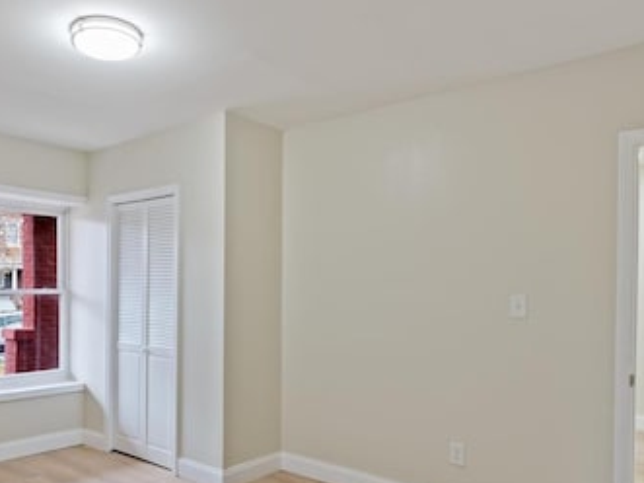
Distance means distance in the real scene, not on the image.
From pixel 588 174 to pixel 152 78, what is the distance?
7.79ft

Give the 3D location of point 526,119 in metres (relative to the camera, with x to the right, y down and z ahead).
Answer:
(1.08, -0.65, 3.35)

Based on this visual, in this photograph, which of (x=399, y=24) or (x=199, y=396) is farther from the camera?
(x=199, y=396)

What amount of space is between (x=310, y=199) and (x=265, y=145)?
519 mm

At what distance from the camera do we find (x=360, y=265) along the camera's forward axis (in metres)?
3.87

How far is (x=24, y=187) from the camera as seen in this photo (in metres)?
4.22

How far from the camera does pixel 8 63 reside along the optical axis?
2.84 meters

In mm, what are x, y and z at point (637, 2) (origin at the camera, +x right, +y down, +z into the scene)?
(1268, -972, 2668)

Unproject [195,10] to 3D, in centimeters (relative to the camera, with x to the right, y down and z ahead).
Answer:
(-56, -100, 246)

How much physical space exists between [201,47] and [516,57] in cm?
161

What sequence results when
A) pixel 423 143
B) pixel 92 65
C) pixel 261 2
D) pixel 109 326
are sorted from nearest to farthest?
pixel 261 2 < pixel 92 65 < pixel 423 143 < pixel 109 326

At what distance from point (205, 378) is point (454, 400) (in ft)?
5.31

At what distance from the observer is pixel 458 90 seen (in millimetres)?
3569

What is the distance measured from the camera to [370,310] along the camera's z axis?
381cm

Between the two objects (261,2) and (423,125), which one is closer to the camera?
(261,2)

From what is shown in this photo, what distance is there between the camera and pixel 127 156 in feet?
14.5

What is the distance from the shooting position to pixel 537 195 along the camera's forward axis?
328 cm

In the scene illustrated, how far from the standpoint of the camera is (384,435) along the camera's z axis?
367 cm

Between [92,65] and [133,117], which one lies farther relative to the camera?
[133,117]

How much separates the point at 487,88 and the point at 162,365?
2843mm

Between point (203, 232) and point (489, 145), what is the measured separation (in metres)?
1.88

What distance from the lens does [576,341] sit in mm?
3113

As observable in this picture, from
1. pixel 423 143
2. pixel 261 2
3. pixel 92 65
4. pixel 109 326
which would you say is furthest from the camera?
pixel 109 326
